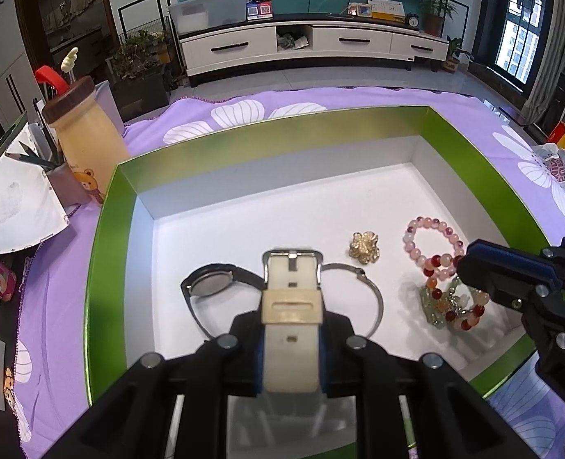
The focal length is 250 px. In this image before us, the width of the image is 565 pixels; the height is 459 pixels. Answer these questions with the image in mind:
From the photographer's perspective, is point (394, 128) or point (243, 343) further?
point (394, 128)

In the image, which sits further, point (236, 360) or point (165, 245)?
point (165, 245)

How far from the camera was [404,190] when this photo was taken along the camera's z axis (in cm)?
22.0

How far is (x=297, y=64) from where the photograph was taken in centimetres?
146.6

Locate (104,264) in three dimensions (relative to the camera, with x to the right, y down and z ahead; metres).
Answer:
(-0.106, 0.021, 0.122)

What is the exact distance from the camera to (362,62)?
1490mm

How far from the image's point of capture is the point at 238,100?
34.2 centimetres

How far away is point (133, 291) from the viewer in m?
0.15

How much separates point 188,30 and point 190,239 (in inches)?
63.48

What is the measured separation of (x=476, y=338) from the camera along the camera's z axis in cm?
13.4

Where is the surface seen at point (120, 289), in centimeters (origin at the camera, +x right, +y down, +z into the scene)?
(-10.3, 3.7, 13.2)

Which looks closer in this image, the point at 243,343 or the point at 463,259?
the point at 243,343

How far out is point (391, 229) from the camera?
0.20 m

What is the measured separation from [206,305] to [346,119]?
6.98 inches

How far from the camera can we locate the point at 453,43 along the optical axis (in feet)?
4.68

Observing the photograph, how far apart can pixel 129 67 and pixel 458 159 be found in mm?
1875

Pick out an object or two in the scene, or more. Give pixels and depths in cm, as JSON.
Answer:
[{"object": "green box", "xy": [110, 256], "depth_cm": 13.1}, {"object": "cream watch", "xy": [291, 298], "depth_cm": 9.0}]

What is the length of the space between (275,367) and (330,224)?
143 millimetres
